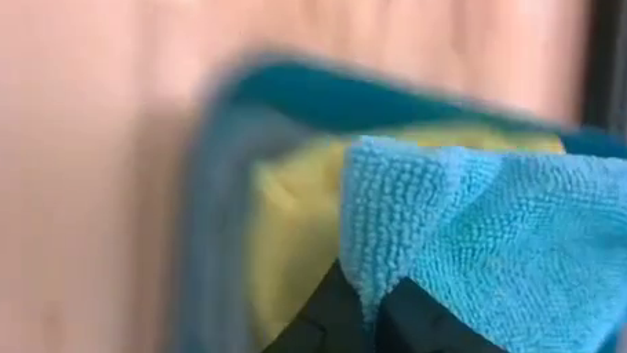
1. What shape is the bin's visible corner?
Rounded
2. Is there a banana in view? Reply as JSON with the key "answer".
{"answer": "no"}
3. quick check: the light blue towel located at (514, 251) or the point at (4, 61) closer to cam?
The light blue towel located at (514, 251)
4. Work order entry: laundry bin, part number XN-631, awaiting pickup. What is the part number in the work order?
The part number is XN-631.
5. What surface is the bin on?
It is on a light brown surface that looks like wood.
